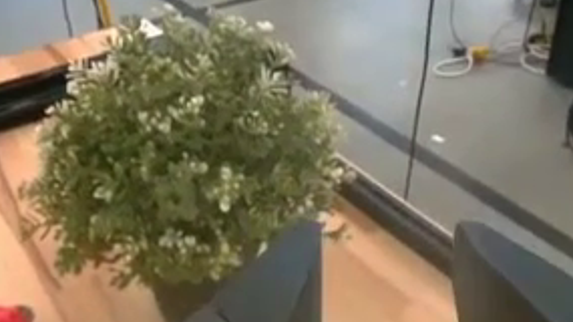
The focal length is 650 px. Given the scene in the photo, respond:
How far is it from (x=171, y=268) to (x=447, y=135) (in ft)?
6.190

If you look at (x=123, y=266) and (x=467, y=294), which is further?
(x=123, y=266)

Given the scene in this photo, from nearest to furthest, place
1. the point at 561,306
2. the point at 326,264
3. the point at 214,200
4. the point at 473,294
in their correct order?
the point at 561,306 < the point at 473,294 < the point at 214,200 < the point at 326,264

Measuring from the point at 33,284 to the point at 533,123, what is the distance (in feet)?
6.457

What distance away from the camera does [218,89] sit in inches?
13.96

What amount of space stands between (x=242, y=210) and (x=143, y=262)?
0.193 feet

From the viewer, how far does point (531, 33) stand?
278.3 cm

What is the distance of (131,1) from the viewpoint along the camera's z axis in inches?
127.88

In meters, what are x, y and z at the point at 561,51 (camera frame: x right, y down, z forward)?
(1.023, -0.406, 2.321)

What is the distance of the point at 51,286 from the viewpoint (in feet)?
1.688

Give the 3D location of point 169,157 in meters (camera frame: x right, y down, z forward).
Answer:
(-0.060, -0.002, 0.346)

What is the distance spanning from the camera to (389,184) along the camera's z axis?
1.933 metres

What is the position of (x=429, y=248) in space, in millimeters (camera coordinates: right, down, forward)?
(115, 70, 518)

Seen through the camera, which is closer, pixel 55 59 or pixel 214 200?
pixel 214 200

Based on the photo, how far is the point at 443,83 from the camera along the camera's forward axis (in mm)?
2453

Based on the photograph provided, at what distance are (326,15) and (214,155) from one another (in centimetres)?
278.1

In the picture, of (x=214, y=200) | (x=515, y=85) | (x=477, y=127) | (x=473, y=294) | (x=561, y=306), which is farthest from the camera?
(x=515, y=85)

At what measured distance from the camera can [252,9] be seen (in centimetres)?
312.5

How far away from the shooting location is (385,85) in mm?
2458

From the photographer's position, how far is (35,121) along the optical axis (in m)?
0.720

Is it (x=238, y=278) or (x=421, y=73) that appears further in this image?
(x=421, y=73)

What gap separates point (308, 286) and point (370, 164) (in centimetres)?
196.6

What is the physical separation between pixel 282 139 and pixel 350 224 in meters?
0.208
